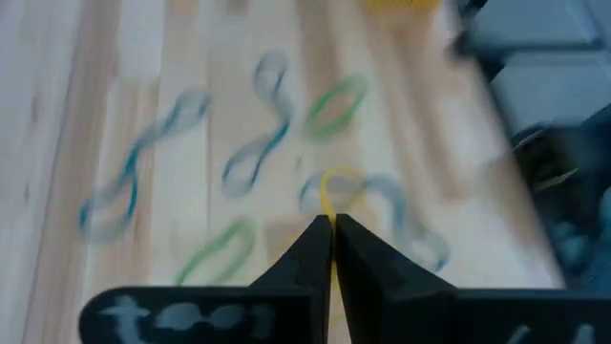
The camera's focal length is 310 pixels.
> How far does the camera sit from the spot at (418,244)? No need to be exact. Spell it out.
Twenty-five centimetres.
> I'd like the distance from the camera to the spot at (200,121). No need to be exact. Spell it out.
Twenty-eight centimetres.
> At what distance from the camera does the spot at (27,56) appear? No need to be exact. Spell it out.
Twenty-nine centimetres.
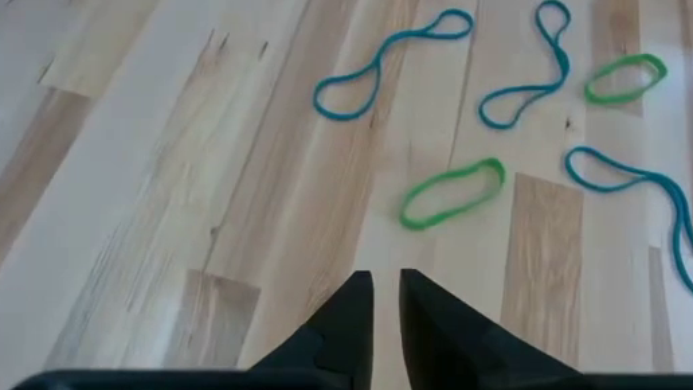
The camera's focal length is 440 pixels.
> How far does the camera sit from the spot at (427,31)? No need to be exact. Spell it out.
Thirty-two centimetres.
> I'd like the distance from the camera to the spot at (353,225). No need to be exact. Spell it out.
Twenty-five centimetres.
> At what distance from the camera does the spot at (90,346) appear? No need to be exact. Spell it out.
Twenty-one centimetres.
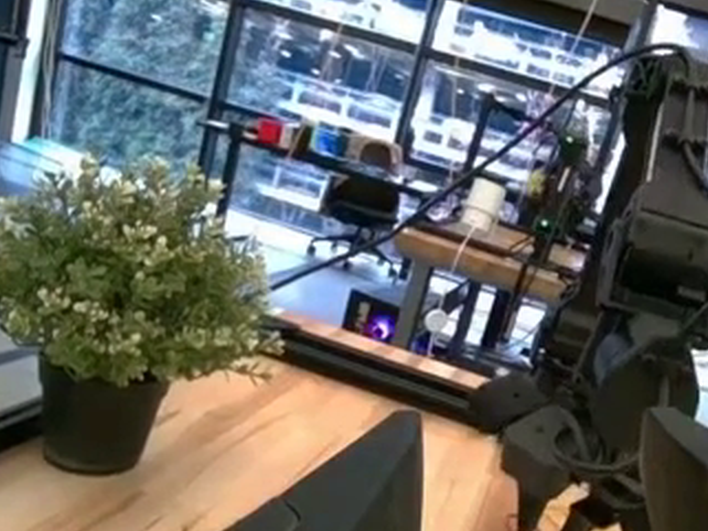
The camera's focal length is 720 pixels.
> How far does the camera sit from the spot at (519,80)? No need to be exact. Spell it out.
Four hundred nineteen centimetres.
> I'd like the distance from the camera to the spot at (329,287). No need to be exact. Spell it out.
Three hundred fifty-seven centimetres.
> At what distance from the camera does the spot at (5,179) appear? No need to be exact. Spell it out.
Four hundred sixty-one centimetres.
